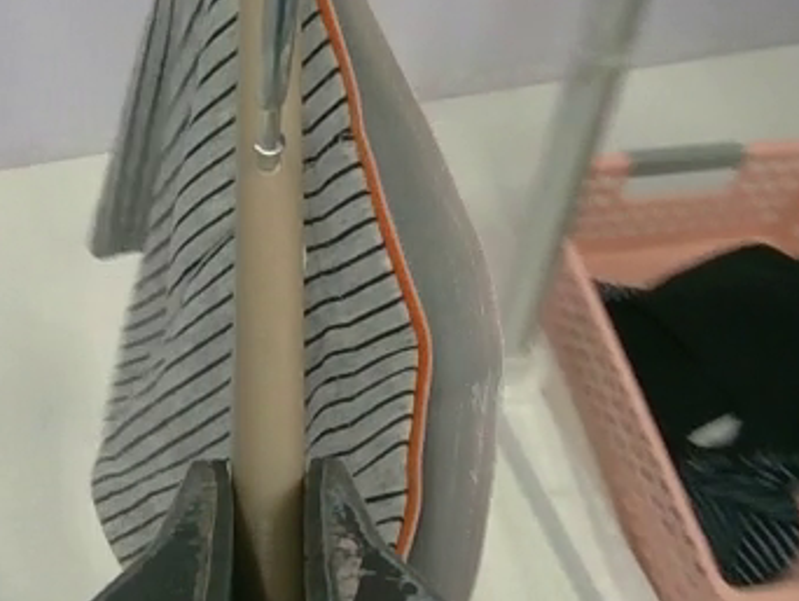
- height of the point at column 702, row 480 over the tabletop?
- Its height is 0.016 metres.
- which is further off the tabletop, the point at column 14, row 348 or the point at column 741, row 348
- It's the point at column 741, row 348.
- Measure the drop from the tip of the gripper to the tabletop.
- The tips are 0.375 metres up.
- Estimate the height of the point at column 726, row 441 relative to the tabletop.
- Its height is 0.043 metres.
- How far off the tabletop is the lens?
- It's 0.508 metres up.
